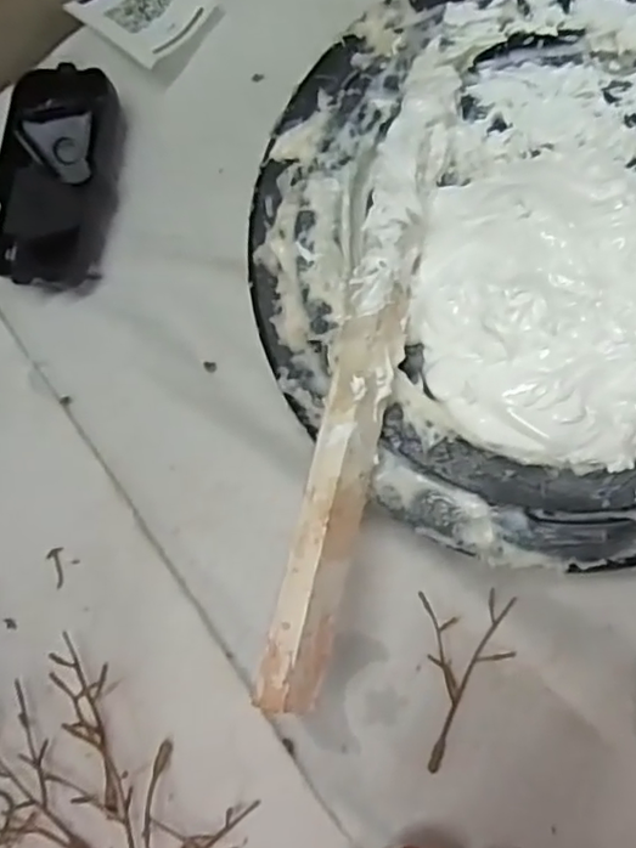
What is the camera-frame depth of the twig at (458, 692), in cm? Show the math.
Opposite edges: (424, 592), (434, 774)
Actual size across the line of sight: about 7.9 cm
Size in the image = sqrt((434 - 424)^2 + (774 - 592)^2) = 182 px
Focal length: about 720 px
Distance from the camera = focal length * actual size / size in the image = 720 * 7.9 / 182 = 31.3 cm
